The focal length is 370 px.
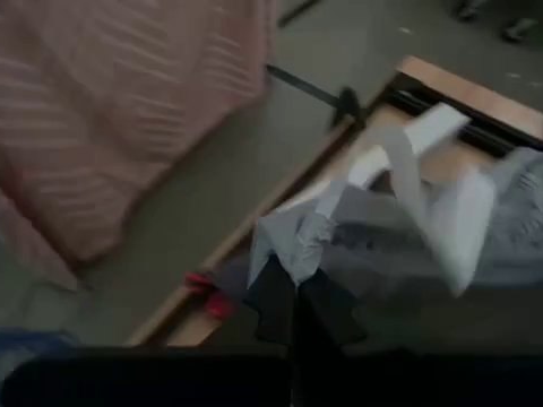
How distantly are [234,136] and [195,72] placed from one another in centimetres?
44.6

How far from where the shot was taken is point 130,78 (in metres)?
0.98

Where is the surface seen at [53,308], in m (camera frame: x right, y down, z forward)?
(-0.692, 0.333, 1.130)

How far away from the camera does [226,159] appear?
1.52 m

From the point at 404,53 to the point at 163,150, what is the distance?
1648 mm

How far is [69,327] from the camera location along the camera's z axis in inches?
43.32

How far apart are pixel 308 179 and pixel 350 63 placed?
173.7 centimetres

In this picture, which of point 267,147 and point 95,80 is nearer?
point 95,80

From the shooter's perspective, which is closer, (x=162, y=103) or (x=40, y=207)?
(x=40, y=207)

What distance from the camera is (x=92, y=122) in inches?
37.58

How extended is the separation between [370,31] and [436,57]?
1.415ft

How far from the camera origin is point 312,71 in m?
2.01

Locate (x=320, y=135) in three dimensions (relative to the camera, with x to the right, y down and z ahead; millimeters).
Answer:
(220, -308, 1662)

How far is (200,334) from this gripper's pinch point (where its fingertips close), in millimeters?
364

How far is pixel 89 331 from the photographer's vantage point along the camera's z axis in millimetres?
1099

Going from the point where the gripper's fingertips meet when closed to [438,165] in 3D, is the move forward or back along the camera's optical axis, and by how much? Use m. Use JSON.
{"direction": "forward", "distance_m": 0.521}

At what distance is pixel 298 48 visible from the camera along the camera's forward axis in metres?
2.14

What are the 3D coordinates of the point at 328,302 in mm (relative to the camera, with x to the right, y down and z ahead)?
(12, 20, 75)

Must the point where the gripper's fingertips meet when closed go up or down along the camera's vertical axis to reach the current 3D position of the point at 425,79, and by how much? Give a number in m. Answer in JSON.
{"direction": "up", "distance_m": 0.276}

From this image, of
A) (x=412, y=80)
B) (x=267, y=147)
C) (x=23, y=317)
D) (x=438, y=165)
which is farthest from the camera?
(x=267, y=147)

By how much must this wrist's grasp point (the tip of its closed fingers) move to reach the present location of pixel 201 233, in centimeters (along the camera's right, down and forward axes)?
(-25.7, 8.7, 119.5)

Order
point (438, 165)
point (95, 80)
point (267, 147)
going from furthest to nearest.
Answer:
point (267, 147), point (95, 80), point (438, 165)

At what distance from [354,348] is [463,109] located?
75.9 cm

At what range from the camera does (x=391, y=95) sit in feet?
2.32

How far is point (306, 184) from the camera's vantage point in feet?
1.88

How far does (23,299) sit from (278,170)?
101.0 cm

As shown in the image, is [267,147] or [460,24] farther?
[460,24]
